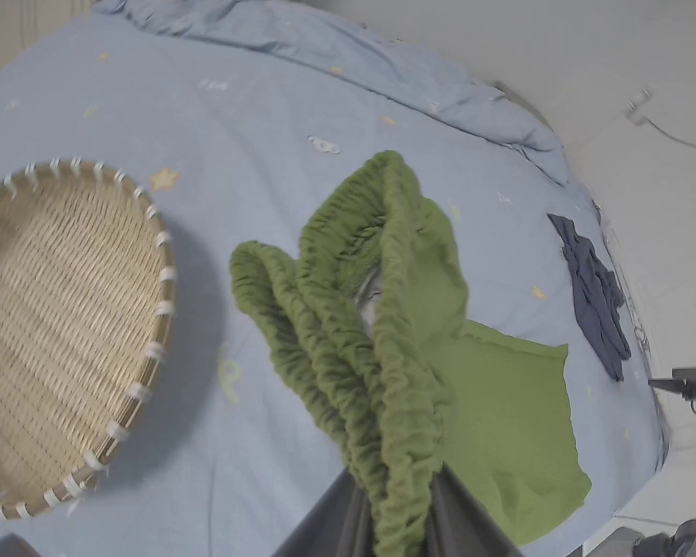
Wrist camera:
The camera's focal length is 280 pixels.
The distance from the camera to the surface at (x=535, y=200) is 64.3 cm.
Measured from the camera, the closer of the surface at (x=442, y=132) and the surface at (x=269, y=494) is the surface at (x=269, y=494).
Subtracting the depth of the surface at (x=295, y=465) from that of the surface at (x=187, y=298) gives 4.2 cm.
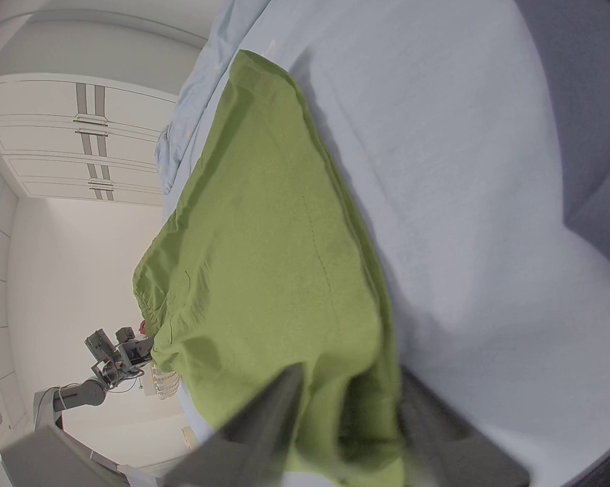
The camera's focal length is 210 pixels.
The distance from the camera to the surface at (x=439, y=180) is 6.2 cm.
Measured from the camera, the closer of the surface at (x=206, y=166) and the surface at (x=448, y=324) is the surface at (x=448, y=324).
